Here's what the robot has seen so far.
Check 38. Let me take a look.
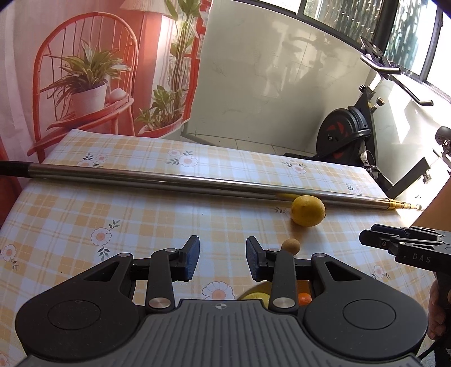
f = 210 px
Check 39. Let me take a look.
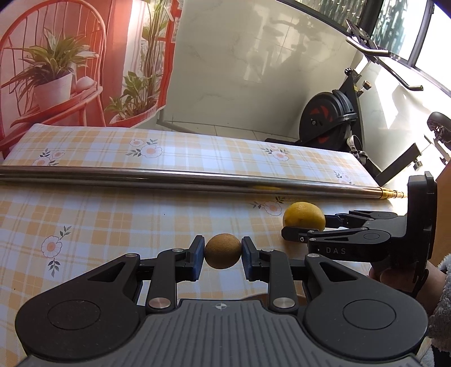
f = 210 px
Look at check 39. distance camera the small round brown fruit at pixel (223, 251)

129 mm

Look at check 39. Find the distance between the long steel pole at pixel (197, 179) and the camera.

295 mm

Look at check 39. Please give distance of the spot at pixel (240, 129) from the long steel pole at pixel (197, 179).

1307 mm

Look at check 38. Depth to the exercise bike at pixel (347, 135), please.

1108 mm

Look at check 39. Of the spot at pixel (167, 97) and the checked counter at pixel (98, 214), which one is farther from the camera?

the spot at pixel (167, 97)

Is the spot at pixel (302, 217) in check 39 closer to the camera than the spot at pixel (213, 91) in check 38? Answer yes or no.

yes

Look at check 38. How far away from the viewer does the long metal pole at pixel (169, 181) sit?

336 mm

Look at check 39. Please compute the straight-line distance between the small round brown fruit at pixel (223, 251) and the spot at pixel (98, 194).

219 mm

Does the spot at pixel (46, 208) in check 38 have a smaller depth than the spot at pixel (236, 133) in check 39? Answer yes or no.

yes

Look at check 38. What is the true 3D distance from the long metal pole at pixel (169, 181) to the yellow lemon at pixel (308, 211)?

232 mm

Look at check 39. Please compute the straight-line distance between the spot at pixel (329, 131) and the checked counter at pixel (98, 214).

1240 mm

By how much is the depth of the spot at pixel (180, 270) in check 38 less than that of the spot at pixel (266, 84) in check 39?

1196 mm

